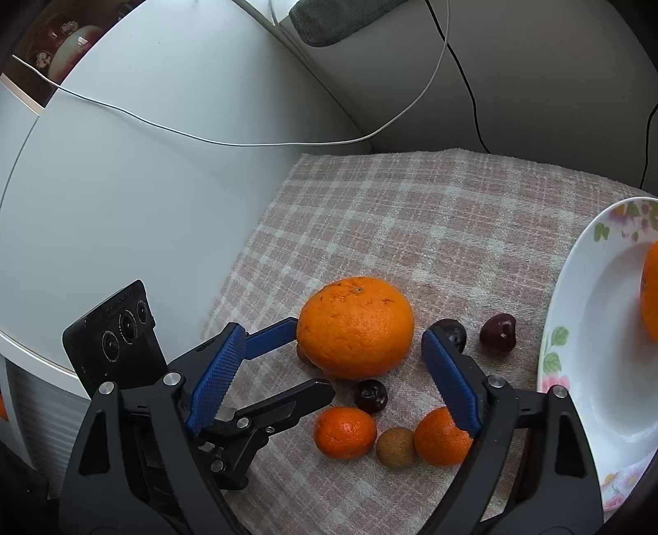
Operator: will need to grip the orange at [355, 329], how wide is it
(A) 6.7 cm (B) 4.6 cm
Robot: (A) 6.7 cm
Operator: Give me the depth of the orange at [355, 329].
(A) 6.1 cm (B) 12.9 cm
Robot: (B) 12.9 cm
